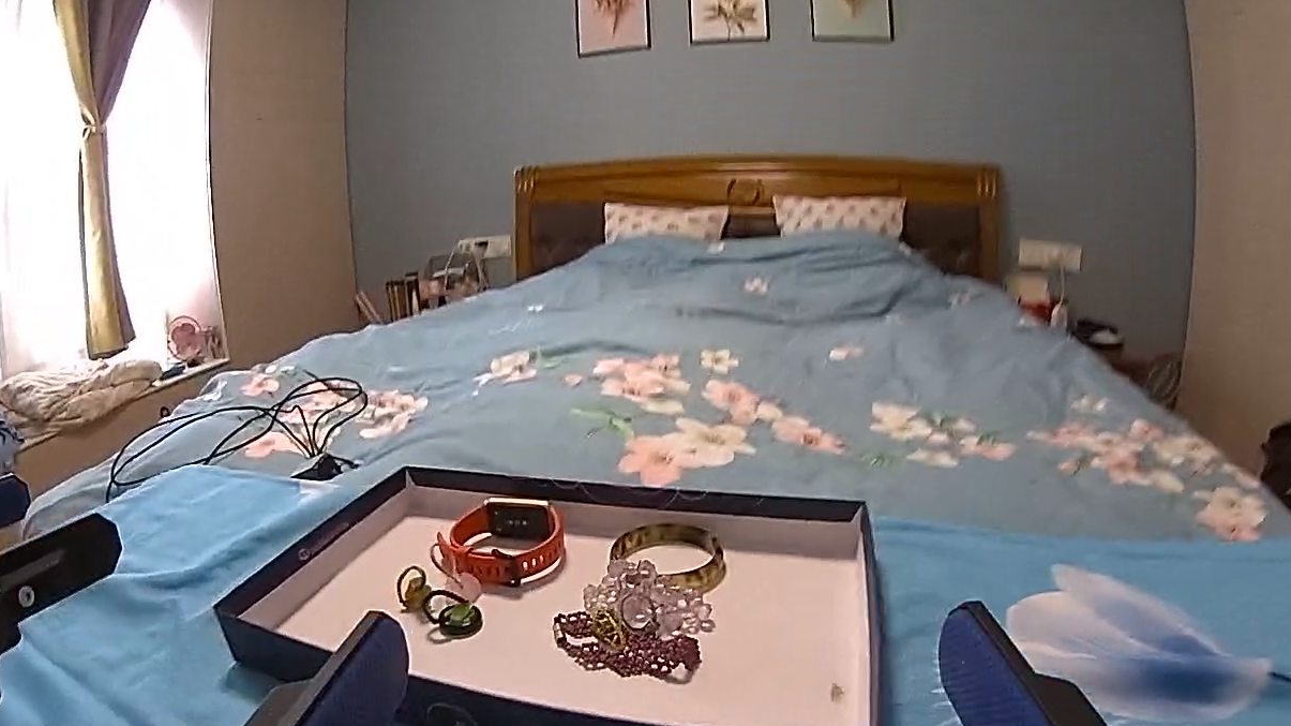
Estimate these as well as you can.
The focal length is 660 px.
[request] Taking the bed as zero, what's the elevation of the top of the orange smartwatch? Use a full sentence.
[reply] The top of the orange smartwatch is 0.019 m above the bed.
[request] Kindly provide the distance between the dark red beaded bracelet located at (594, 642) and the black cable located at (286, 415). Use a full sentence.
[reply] The distance separating the dark red beaded bracelet located at (594, 642) and the black cable located at (286, 415) is roughly 0.880 m.
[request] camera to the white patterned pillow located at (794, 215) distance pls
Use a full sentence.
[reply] As far as I can tell, the white patterned pillow located at (794, 215) is 2.090 m from the camera.
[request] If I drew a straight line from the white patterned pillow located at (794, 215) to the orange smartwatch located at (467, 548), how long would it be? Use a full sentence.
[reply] The 3D distance between the white patterned pillow located at (794, 215) and the orange smartwatch located at (467, 548) comes to 1.989 m.
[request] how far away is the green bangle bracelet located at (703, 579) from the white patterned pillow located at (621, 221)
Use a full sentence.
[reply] The direct distance between the white patterned pillow located at (621, 221) and the green bangle bracelet located at (703, 579) works out to 2.093 m.
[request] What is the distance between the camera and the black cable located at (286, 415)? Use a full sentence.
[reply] Looking through the camera, the black cable located at (286, 415) is about 0.938 m away.
